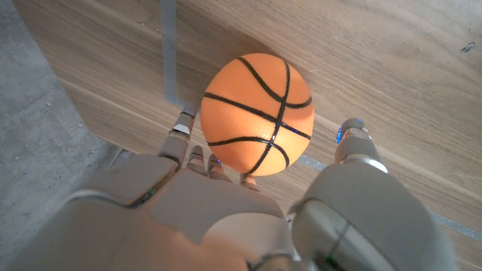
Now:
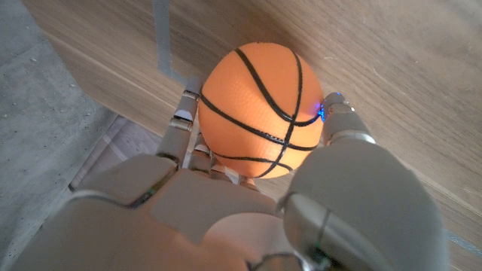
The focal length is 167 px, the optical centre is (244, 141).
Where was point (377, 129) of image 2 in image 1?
[366, 126]
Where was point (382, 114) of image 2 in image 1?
[367, 112]
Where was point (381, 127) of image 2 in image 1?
[369, 125]
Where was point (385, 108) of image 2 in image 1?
[368, 106]
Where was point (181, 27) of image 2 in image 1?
[186, 60]
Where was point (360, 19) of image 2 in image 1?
[333, 38]
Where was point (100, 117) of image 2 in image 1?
[103, 154]
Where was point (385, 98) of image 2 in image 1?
[367, 98]
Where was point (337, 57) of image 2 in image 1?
[320, 69]
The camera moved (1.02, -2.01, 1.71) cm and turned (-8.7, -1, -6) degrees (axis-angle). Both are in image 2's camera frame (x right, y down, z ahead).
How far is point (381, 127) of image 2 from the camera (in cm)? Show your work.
Same point in image 1: (369, 125)
Lens distortion: small
Corrected for the turn = (369, 125) rotated by (8.7, 1, 6) degrees = (379, 112)
Shift in y = 112 − 127 = -15 px
Pixels from centre = 112 − 141 = -29 px
Depth = (focal length × move down − pixels from centre × move ahead) ÷ shift = (167 × (-2.01) − (-29) × 1.71) ÷ (-15) = (-335.67 − (-49.59)) ÷ (-15) = -286.08 ÷ (-15) = 19.1 cm
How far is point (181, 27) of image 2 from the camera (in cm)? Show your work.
Same point in image 1: (186, 60)
Lens distortion: small, but non-square pixels can throw off triangulation
Depth by eye ≈ 18.6 cm
